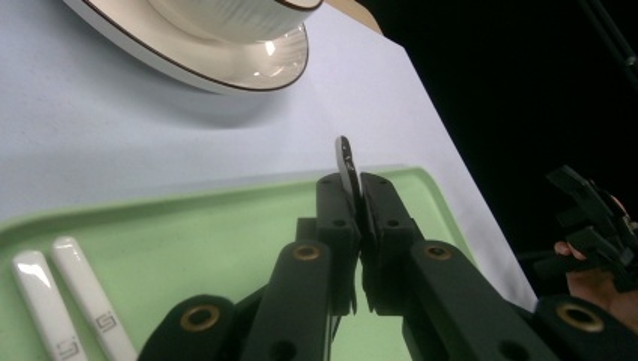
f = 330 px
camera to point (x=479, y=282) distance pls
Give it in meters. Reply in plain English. The camera sees point (x=479, y=282) at a depth of 0.061 m.
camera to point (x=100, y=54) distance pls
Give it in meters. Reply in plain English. The camera sees point (x=100, y=54) at a depth of 0.154 m.
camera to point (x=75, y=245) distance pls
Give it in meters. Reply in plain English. The camera sees point (x=75, y=245) at a depth of 0.107 m.
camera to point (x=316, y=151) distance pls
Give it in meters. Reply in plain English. The camera sees point (x=316, y=151) at a depth of 0.252 m.
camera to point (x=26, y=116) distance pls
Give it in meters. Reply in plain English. The camera sees point (x=26, y=116) at a depth of 0.122 m.
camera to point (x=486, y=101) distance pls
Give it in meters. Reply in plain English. The camera sees point (x=486, y=101) at a depth of 1.090 m.
